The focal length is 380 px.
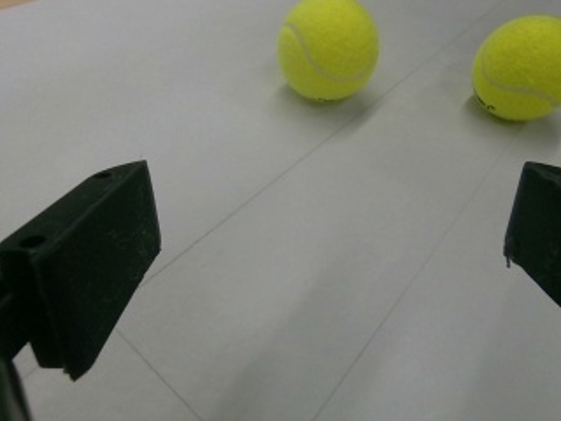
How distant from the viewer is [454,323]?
0.534ft

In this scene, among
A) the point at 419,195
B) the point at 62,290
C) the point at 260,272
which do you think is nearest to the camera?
the point at 62,290

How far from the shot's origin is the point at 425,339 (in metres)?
0.158

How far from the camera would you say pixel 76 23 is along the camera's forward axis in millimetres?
322

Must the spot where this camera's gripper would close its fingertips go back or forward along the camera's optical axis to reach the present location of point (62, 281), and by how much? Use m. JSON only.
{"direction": "back", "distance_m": 0.043}

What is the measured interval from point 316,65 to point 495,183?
0.422 feet

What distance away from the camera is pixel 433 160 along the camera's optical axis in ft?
0.760

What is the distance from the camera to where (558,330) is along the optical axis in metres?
0.161

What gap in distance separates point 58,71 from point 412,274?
0.271 metres

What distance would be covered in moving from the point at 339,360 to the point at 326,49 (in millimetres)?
168

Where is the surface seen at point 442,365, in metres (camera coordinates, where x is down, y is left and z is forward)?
(0.064, -0.067, 0.151)

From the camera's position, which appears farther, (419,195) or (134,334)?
(419,195)

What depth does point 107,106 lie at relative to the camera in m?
0.254

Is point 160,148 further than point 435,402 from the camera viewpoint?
Yes

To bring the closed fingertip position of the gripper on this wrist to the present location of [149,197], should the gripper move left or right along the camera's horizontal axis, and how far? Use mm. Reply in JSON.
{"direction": "left", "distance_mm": 44}

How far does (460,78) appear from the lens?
0.298m

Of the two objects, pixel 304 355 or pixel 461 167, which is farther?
pixel 461 167

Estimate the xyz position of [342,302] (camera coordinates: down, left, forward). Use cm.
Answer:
(4.1, -2.8, 16.8)

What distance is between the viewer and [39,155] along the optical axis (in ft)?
0.727

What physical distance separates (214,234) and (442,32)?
1.000 feet

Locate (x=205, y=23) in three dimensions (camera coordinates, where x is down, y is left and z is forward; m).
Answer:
(-0.162, 0.064, 0.335)

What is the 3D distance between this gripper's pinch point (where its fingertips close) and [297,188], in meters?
0.105

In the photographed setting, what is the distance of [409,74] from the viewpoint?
29.7cm

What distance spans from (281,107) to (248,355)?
0.551 feet

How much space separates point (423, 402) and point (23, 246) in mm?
141

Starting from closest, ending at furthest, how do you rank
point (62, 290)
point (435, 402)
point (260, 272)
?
point (62, 290) < point (435, 402) < point (260, 272)

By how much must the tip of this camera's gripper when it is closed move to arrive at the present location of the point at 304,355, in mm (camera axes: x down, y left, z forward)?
(63, 3, 46)
